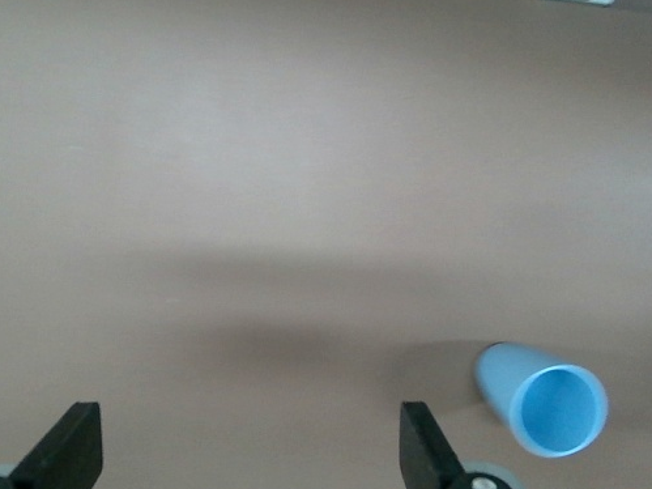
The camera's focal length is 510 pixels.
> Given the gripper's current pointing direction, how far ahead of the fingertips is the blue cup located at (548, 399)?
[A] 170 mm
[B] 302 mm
B
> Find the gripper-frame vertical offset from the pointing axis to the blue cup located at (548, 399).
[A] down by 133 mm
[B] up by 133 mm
A
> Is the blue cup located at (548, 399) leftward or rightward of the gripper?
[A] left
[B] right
B
